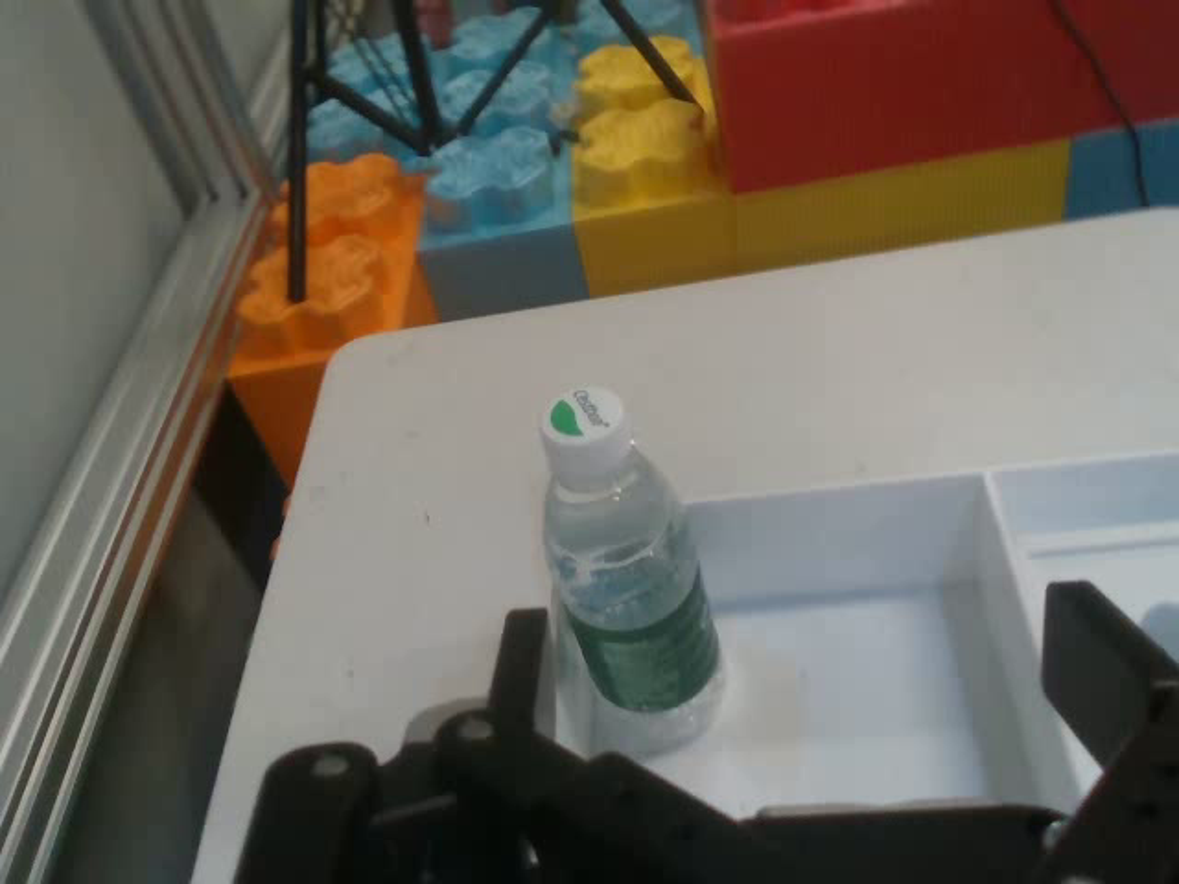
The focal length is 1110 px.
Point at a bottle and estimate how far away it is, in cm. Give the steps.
Position in the image: (619, 551)
Opposite edges: (555, 586), (694, 551)
Size in pixels = √((694 - 555)² + (586 - 551)²) = 143 px
True size ≈ 5.8 cm
Distance from the camera = focal length × true size / size in pixels = 1110 × 5.8 / 143 = 45.0 cm
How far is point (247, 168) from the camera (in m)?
1.110
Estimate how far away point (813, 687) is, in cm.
52.1
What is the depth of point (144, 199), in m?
1.053
